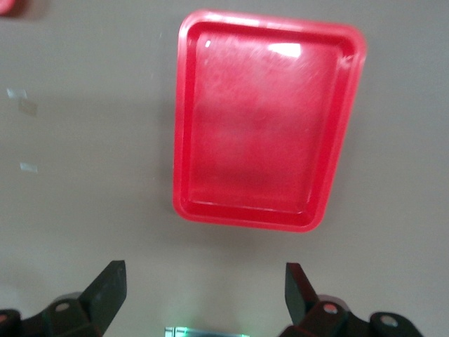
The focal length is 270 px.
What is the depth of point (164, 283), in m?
0.578
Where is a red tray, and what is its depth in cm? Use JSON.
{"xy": [267, 87], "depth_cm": 42.8}
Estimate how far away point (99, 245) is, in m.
0.549
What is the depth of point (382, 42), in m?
0.399
